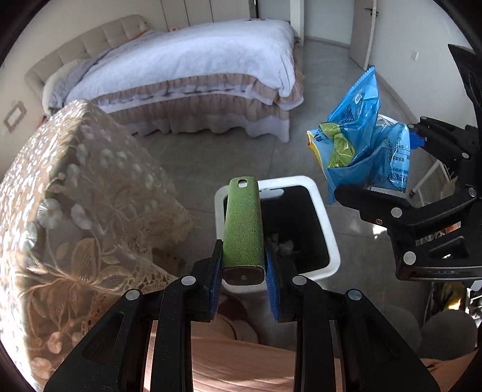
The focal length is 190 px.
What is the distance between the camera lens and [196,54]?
0.514 meters

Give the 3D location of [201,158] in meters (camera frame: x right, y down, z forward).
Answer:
(-0.183, -0.198, 0.816)

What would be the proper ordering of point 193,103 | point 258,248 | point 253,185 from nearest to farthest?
point 258,248
point 253,185
point 193,103

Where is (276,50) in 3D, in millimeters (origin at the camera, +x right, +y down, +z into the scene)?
(118, -507, 461)

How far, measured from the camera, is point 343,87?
3.741 feet

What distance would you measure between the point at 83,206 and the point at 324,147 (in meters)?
0.195

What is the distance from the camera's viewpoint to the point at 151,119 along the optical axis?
33.41 inches

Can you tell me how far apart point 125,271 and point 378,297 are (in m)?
0.708

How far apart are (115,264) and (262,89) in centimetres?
63.0

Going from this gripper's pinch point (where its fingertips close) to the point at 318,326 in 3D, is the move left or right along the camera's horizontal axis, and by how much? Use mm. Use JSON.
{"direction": "right", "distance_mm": 26}

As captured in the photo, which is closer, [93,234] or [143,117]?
[93,234]

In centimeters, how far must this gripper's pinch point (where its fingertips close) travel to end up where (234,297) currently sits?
45.5

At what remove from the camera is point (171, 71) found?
0.581 meters

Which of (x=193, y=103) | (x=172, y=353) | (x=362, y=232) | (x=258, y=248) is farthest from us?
(x=193, y=103)

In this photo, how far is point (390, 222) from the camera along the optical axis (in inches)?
2.98

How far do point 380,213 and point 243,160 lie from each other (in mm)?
728

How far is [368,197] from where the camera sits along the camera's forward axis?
91 millimetres

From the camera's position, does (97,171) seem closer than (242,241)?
No

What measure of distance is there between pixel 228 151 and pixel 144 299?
800 millimetres

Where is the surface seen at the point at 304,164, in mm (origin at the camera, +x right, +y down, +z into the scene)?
(265, -159, 741)

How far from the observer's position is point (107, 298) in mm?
112

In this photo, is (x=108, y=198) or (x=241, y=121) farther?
(x=241, y=121)

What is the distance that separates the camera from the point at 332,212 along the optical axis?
2.056ft

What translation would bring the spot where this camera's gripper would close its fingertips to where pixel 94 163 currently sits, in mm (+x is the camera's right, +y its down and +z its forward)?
(-158, -77, 20)

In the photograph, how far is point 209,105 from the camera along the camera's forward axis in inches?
28.41

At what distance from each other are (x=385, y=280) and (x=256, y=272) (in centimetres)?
67.4

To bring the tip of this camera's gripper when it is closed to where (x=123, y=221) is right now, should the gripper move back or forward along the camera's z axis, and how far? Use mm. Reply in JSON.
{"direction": "forward", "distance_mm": 85}
